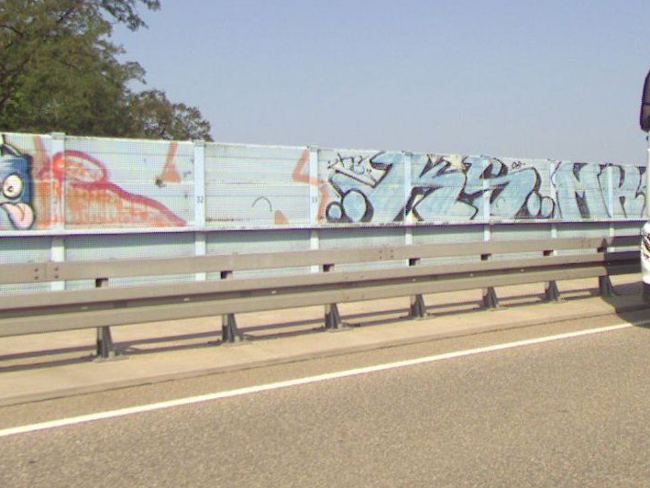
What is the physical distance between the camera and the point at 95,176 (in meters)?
10.7

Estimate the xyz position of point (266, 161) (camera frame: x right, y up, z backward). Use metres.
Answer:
(-0.81, 1.08, -12.42)

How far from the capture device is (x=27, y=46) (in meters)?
28.0

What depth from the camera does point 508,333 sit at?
9.69m

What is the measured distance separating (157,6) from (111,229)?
25.4 meters

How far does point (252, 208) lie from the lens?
1221cm

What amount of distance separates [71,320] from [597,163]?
1334cm

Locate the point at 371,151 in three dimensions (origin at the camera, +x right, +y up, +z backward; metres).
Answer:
(0.70, 1.35, -13.81)

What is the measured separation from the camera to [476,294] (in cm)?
1273

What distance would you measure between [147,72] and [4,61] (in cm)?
3253

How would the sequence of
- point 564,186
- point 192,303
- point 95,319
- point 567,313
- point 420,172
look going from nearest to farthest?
point 95,319
point 192,303
point 567,313
point 420,172
point 564,186

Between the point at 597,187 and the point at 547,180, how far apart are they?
1.63m

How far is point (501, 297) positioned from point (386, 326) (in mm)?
2253

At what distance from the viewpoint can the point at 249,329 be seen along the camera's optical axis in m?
9.35

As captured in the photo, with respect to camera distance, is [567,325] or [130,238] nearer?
[567,325]

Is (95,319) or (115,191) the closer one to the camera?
(95,319)

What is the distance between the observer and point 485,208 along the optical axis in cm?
1573

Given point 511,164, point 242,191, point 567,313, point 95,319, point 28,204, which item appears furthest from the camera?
point 511,164

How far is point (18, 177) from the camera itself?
32.8ft

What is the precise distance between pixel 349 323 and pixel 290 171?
140 inches

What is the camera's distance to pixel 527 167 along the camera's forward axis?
16514mm

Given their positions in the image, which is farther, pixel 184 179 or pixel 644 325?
pixel 184 179

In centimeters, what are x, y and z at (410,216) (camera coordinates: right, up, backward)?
(133, 43, -1440)
